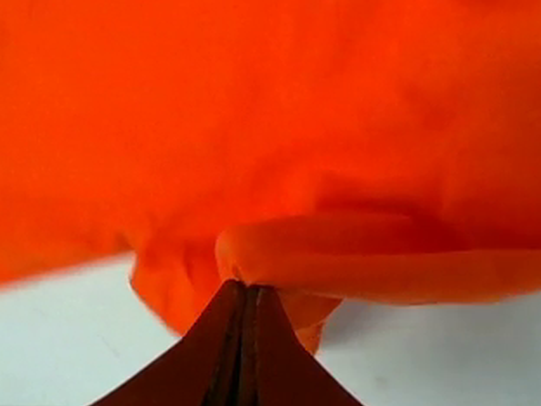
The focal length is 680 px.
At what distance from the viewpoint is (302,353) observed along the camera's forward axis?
100mm

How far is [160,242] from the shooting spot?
0.921 feet

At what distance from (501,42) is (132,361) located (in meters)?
0.205

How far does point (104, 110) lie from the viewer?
26.8 cm

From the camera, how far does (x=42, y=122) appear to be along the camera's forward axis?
27.9 cm

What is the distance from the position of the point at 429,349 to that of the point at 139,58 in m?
0.156

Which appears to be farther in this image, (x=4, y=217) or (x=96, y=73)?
(x=4, y=217)

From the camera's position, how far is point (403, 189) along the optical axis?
0.239 meters

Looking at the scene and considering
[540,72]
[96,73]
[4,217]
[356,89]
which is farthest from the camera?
[4,217]

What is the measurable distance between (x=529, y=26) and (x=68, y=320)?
228 millimetres

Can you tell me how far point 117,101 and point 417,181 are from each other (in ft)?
0.389

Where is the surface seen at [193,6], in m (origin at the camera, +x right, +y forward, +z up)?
(-0.027, 0.244, 0.070)

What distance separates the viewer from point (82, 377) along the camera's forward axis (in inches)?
12.63

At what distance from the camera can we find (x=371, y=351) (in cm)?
26.6

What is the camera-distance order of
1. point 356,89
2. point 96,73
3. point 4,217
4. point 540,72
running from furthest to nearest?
point 4,217 → point 96,73 → point 356,89 → point 540,72

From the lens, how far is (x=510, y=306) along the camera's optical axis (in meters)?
0.241

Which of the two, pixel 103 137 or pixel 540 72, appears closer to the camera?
pixel 540 72

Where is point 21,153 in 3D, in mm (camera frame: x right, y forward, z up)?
(-104, 287, 21)

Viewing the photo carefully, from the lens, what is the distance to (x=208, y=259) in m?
0.274

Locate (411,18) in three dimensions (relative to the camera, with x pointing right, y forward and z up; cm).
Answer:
(4.6, 22.3, 6.0)

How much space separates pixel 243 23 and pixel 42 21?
0.274ft
